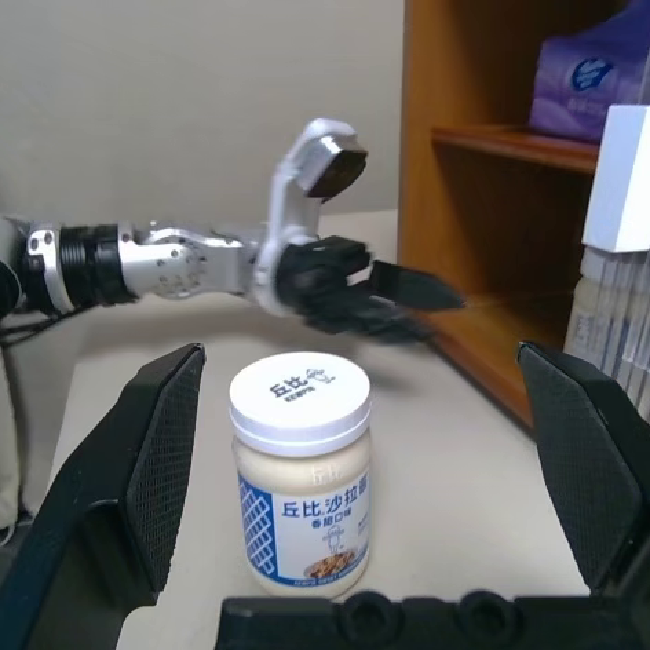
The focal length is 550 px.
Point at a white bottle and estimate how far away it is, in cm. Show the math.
Location: (299, 405)
Endpoints: (239, 476), (368, 473)
Size in the image = √((368 - 239)² + (476 - 473)²) = 129 px
Physical size ≈ 5.0 cm
Distance from the camera = focal length × physical size / size in the image = 550 × 5.0 / 129 = 21.3 cm
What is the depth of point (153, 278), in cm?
37.5
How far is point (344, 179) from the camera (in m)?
0.363
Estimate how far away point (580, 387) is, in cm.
8.4
